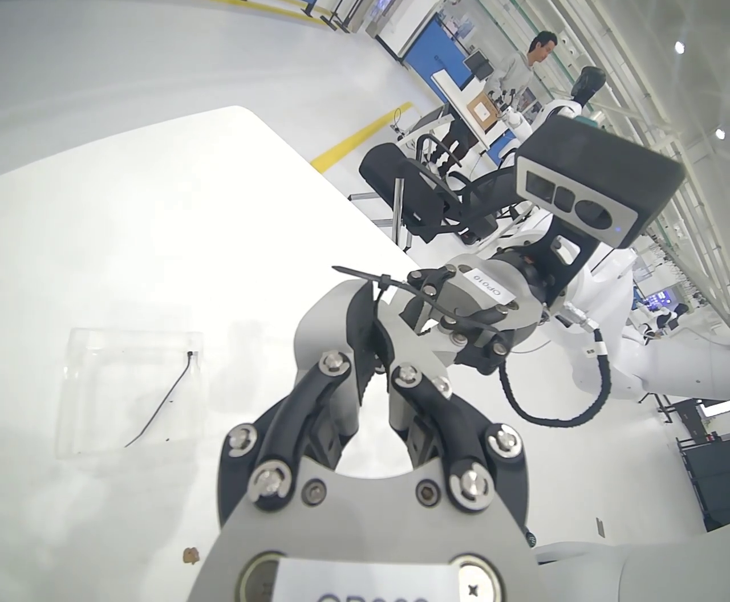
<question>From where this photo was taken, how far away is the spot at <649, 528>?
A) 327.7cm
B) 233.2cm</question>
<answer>B</answer>
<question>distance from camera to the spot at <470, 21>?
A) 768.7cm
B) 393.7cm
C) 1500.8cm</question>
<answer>B</answer>
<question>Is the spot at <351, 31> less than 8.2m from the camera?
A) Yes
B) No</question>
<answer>A</answer>
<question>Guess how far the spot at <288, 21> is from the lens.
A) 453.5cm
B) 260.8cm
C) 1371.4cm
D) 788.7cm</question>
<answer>B</answer>
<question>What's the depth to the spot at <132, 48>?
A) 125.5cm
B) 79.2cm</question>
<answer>A</answer>
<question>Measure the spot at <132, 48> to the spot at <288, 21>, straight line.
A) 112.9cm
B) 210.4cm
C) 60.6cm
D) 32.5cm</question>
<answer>B</answer>
